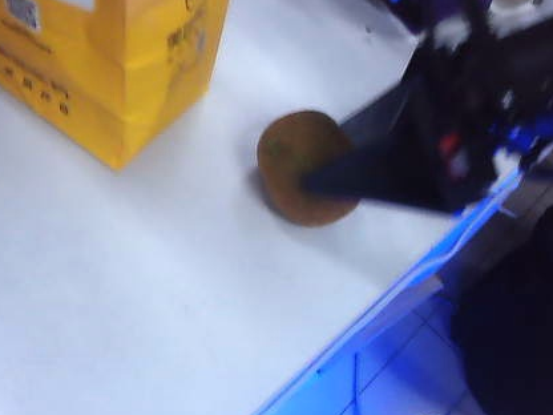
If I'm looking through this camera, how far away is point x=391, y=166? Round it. 31 centimetres.
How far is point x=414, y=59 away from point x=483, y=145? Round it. 12 centimetres.
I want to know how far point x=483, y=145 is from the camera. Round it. 28 centimetres.
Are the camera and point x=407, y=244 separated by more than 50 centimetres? No.
